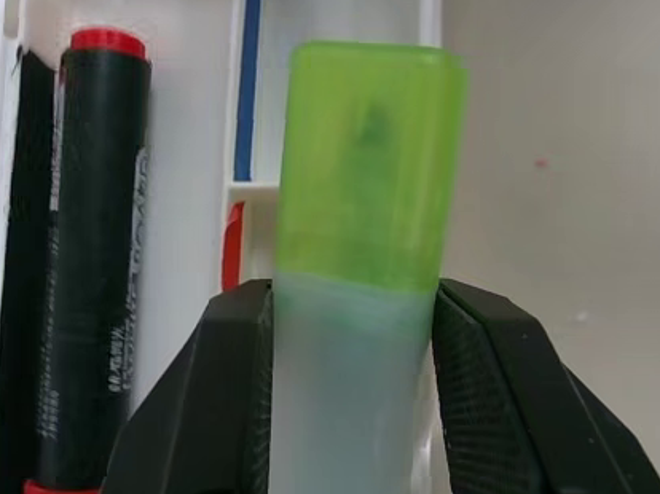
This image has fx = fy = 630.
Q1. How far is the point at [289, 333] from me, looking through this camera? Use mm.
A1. 99 millimetres.

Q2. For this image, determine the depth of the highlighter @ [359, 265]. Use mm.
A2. 94 millimetres.

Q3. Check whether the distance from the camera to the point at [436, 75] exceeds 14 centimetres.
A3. No.

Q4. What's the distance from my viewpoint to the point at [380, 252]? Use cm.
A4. 9.3 centimetres.

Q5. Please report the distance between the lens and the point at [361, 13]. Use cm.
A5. 13.3 centimetres.

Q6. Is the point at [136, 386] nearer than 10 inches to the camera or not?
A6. Yes.

